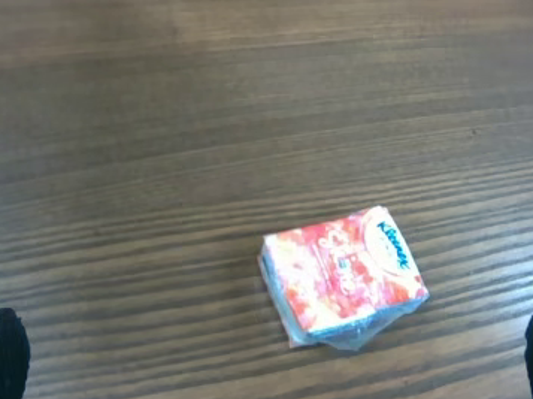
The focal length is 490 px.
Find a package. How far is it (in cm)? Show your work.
Location: (339, 268)
Edge pixels: (277, 307), (410, 252)
Span in the image = √((410 - 277)² + (307 - 252)²) = 144 px
Real span ≈ 7.2 cm
Depth = focal length · real span / span in the image = 490 · 7.2 / 144 = 24.5 cm
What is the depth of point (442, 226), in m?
0.296
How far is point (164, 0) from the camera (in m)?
0.360
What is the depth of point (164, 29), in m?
0.344
